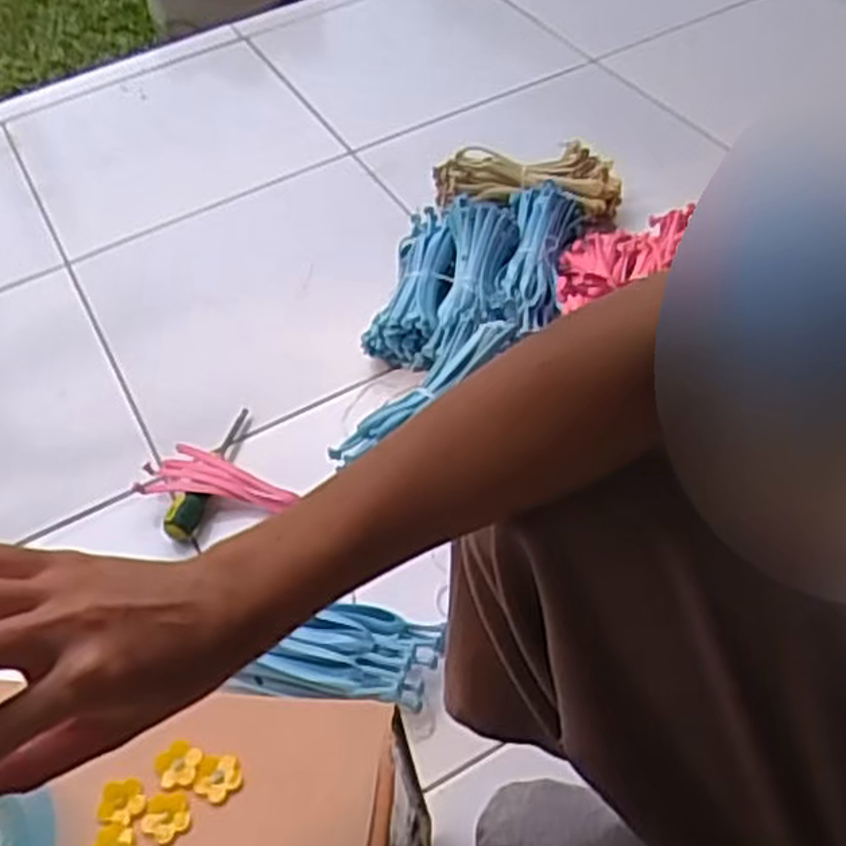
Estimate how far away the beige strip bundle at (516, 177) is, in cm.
112.7
